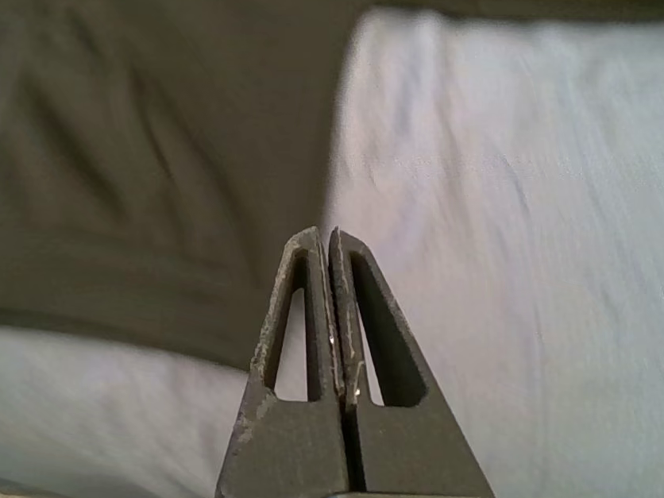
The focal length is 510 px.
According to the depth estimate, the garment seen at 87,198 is 309 millimetres from the camera.
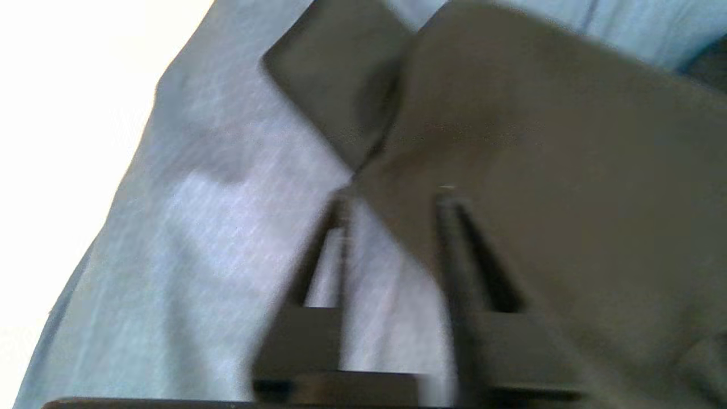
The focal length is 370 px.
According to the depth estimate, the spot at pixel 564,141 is 211 millimetres from the camera.
